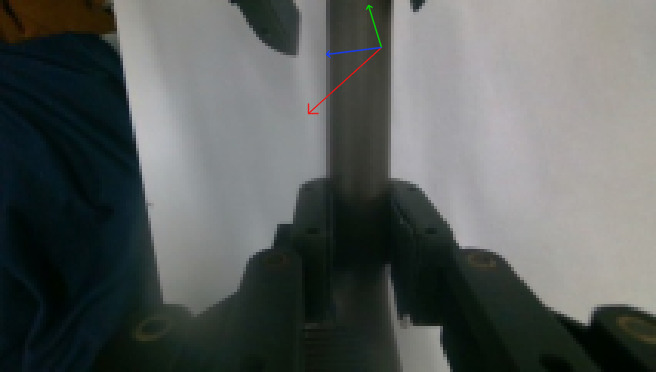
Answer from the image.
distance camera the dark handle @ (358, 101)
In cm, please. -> roughly 7.7 cm
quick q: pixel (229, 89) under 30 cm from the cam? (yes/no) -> yes
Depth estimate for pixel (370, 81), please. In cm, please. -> roughly 7.7 cm
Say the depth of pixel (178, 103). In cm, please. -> roughly 16.6 cm
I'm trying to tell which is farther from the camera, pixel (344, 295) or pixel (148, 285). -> pixel (148, 285)
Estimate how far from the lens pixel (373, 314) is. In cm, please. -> roughly 8.4 cm
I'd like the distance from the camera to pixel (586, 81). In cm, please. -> roughly 13.8 cm
